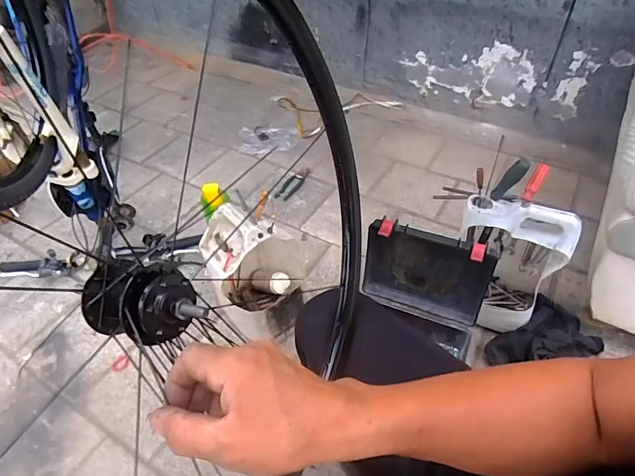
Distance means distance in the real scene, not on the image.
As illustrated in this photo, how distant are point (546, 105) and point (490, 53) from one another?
275 millimetres

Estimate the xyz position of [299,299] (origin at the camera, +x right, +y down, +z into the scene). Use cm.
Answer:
(-4.3, 14.6, 99.0)

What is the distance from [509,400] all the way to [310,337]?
284 millimetres

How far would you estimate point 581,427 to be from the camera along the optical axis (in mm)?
319

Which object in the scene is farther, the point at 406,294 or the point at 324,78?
the point at 406,294

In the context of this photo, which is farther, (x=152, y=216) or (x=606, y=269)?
(x=152, y=216)

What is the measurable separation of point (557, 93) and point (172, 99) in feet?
4.916

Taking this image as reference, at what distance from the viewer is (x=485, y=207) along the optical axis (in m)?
0.943

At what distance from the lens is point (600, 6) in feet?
4.115

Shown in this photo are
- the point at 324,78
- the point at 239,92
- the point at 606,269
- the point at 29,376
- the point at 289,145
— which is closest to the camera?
the point at 324,78

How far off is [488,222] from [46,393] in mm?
1092

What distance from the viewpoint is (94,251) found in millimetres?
1240

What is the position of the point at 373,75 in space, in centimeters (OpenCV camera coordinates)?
(24.3, -71.0, 180.9)

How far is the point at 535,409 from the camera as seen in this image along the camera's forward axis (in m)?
0.323

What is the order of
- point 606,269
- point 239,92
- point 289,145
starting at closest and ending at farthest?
point 606,269, point 289,145, point 239,92

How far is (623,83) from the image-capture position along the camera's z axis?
1.346 meters

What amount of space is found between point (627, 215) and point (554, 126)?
84.6 centimetres

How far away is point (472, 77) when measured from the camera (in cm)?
160.1

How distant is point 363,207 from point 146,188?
0.775 metres

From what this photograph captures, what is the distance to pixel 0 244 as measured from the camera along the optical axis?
1328 mm

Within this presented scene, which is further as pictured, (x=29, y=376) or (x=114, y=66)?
(x=114, y=66)

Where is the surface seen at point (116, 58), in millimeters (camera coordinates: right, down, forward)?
(-1009, -902, 2085)

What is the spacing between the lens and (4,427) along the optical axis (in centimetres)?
94.0
